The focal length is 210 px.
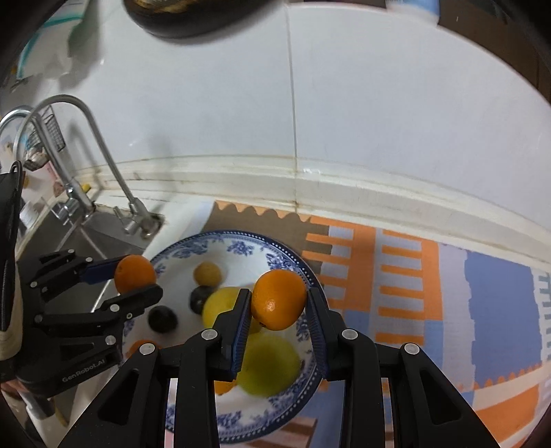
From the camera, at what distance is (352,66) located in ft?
0.465

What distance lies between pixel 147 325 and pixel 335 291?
19.6 centimetres

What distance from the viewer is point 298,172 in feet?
0.830

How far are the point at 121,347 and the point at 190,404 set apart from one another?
83mm

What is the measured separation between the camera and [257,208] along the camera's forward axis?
27.0 centimetres

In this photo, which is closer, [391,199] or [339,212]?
[391,199]

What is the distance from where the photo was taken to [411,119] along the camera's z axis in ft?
0.527

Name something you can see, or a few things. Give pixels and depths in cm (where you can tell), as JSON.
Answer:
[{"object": "orange", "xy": [134, 273], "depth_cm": 12.9}, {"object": "curved faucet", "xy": [100, 148]}, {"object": "small brown-yellow fruit", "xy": [207, 273], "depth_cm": 19.3}, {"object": "patterned orange-and-blue mat", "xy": [430, 293], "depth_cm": 17.8}, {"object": "steel sink", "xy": [86, 238]}, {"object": "blue-and-white plate", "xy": [285, 257], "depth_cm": 21.1}]

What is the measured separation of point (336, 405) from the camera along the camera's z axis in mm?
126

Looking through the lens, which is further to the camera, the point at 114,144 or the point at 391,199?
the point at 114,144

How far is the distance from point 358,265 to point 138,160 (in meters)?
0.402

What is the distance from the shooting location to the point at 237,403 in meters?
0.128

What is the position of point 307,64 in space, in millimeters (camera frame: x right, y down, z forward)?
(27, -166, 153)

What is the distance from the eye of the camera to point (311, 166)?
246 mm

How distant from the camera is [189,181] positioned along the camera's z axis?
307mm

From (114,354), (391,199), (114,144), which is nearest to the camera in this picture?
(114,354)

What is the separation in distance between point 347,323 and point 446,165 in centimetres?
20.8

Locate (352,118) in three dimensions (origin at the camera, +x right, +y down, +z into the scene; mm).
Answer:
(75, -122, 185)
